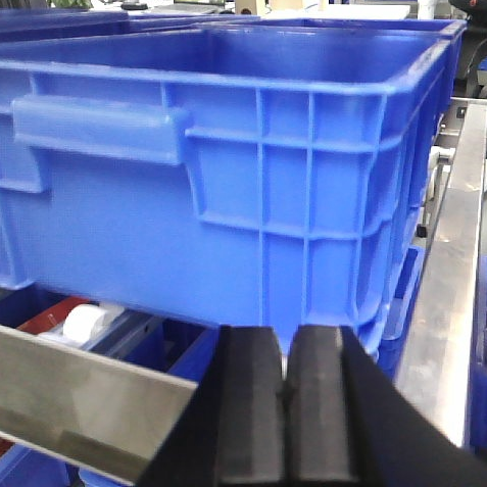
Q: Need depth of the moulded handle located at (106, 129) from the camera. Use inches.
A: 10.5 inches.
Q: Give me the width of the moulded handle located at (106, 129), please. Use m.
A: 0.029 meters.
